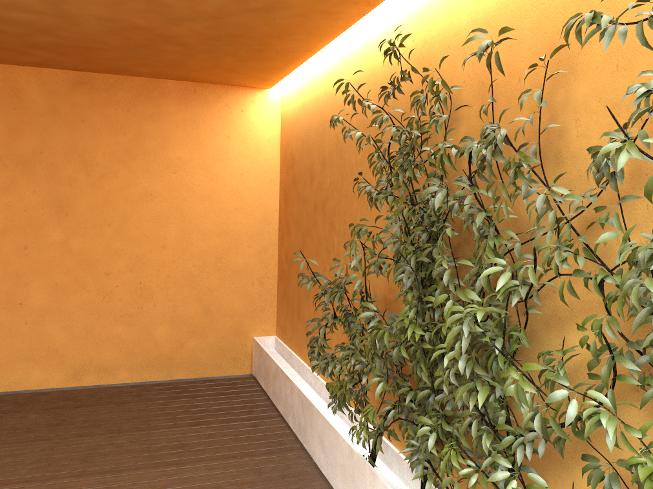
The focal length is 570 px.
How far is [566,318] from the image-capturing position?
2.08 m

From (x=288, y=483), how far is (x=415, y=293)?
6.71 ft

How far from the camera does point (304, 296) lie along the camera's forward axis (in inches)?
203

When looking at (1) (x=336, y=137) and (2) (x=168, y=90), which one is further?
(2) (x=168, y=90)

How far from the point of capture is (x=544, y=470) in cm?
218

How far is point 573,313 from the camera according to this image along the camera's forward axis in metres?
2.04

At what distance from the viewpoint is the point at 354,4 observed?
3349 millimetres

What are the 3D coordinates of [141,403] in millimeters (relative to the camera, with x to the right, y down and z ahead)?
(-1650, 1417, 5098)

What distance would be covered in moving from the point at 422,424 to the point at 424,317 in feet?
1.62

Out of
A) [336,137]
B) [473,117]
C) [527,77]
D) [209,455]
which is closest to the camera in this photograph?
[527,77]

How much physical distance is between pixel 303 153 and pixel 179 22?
1755 mm

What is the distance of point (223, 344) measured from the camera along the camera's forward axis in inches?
235

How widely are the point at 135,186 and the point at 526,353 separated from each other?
435cm

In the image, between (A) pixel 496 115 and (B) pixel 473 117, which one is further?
(B) pixel 473 117

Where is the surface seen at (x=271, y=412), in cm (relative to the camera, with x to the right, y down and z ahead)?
(-48, 146, 497)

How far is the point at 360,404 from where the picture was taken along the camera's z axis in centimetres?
328

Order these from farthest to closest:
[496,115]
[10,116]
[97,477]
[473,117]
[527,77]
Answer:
1. [10,116]
2. [97,477]
3. [473,117]
4. [496,115]
5. [527,77]

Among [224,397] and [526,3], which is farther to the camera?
[224,397]

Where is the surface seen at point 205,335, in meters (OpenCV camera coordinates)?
(-1.25, 0.94, 5.91)

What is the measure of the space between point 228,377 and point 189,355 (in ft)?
1.53

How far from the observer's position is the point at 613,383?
5.60 feet

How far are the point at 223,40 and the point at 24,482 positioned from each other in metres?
3.27

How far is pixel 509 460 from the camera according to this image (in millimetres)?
1945
